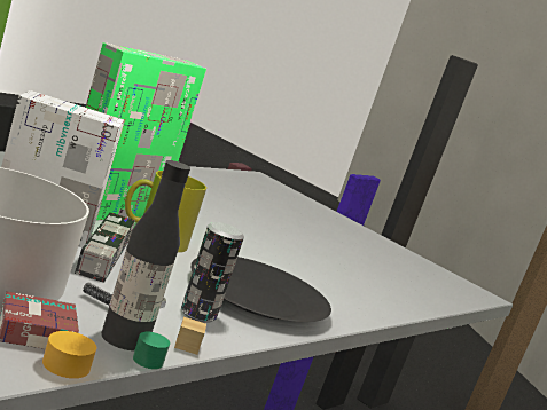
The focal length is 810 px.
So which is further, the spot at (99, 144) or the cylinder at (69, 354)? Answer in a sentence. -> I'd go with the spot at (99, 144).
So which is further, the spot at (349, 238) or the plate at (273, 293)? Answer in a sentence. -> I'd go with the spot at (349, 238).
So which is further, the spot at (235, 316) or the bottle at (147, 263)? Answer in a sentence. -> I'd go with the spot at (235, 316).
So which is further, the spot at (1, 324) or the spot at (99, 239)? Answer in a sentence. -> I'd go with the spot at (99, 239).
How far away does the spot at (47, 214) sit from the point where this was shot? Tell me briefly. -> Approximately 111.1 centimetres.
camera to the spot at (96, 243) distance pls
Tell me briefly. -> 115.8 centimetres from the camera.
